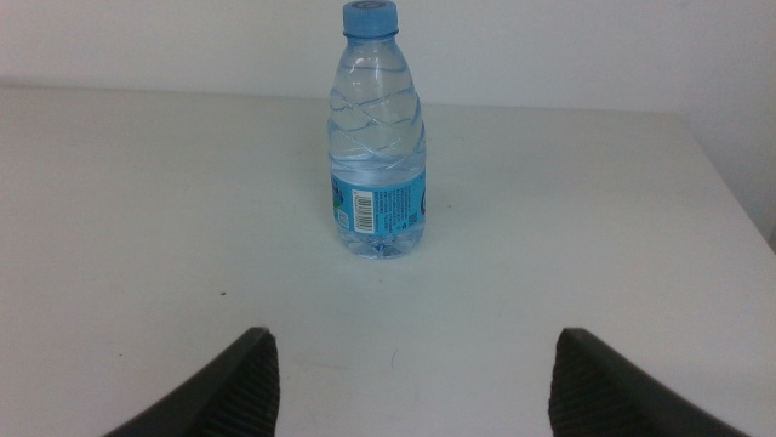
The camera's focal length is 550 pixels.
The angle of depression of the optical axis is 34 degrees.
